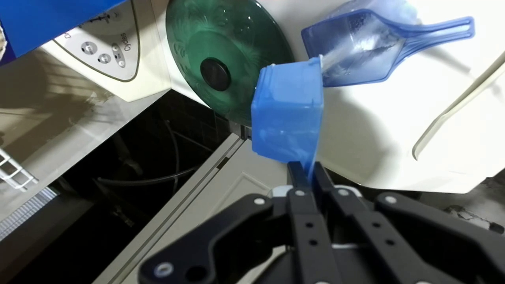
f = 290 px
How far does the camera sit from the black knob? No need to be exact. -> Roughly 426mm.
Depth estimate for the pale stream, please. No need to be exact. -> Estimated at 266mm.
Estimate the distance from the camera to the translucent blue scoop. No need to be exact. -> Depth: 156mm.
Judging by the image, how wide do you think the black knob is? No need to be exact. -> Around 54mm across.
How far apart, point to point, are the pale stream seen at [335, 55] and the black knob seen at [216, 73]? No need to be exact. -> I'd say 208mm.
